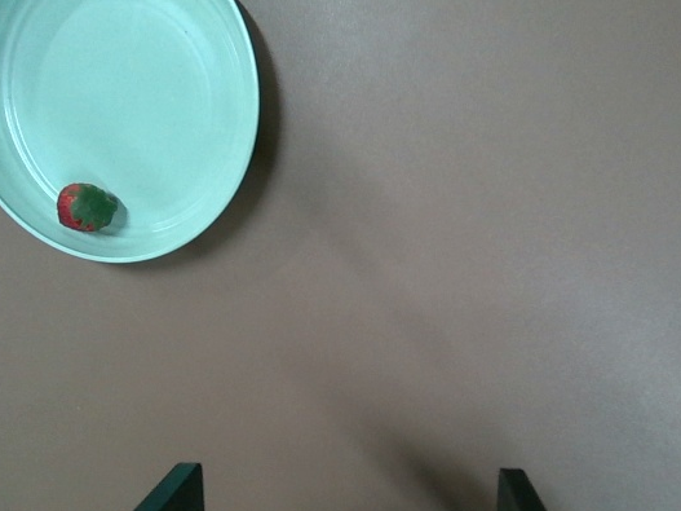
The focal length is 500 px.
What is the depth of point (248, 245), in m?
0.326
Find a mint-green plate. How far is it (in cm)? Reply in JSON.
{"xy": [122, 92], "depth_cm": 31.4}
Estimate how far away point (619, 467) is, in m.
0.324
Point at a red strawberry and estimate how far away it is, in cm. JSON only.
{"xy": [87, 208], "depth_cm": 30.6}
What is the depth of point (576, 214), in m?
0.297
